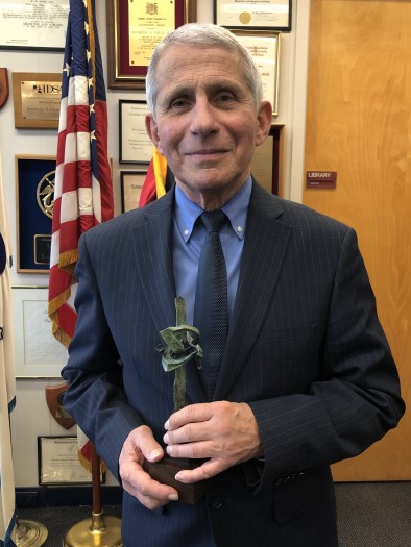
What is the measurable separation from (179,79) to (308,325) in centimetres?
48

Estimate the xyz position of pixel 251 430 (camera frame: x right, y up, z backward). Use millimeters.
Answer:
(72, -244, -748)

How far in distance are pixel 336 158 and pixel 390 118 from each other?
12.7 inches

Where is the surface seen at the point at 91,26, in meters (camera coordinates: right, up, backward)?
(-0.45, 0.97, -1.94)

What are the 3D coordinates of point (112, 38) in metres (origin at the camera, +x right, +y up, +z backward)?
(-0.40, 1.02, -2.14)

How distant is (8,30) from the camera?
2.15m

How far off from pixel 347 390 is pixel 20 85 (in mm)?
1977

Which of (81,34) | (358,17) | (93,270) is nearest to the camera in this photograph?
(93,270)

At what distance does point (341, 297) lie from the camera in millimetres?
860

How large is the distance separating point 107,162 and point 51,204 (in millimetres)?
390

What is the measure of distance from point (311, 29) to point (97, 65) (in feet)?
3.34

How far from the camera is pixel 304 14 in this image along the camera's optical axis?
2.14m

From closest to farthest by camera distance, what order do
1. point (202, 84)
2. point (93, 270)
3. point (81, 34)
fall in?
1. point (202, 84)
2. point (93, 270)
3. point (81, 34)

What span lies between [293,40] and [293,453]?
1.93m

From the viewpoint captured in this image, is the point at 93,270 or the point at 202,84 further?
the point at 93,270

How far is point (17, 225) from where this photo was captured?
2.24 meters

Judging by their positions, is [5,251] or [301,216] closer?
[301,216]

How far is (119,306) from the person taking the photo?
3.00 ft

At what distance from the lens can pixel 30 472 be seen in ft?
7.86

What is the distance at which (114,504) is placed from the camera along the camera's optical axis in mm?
2389

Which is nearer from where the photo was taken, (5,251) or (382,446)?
(5,251)

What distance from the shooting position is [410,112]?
235cm

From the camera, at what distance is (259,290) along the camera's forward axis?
2.76ft
